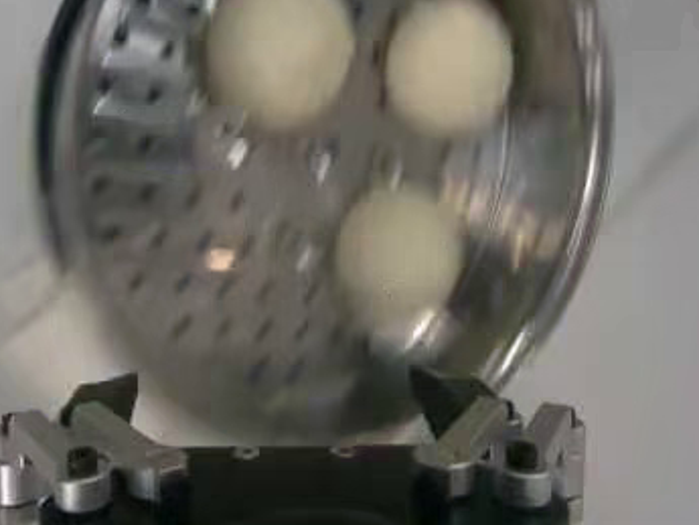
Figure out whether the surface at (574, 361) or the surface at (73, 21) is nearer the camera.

The surface at (73, 21).

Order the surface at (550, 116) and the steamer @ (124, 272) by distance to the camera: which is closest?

The steamer @ (124, 272).

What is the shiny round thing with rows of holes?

It looks like a metal steamer basket or pan with a perforated bottom.

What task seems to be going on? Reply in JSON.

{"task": "picking up or placing round white items in a metal steamer"}

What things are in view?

There are three round whitish items that look like buns, a shiny perforated metal pan, a pale surface and the robot's gripper.

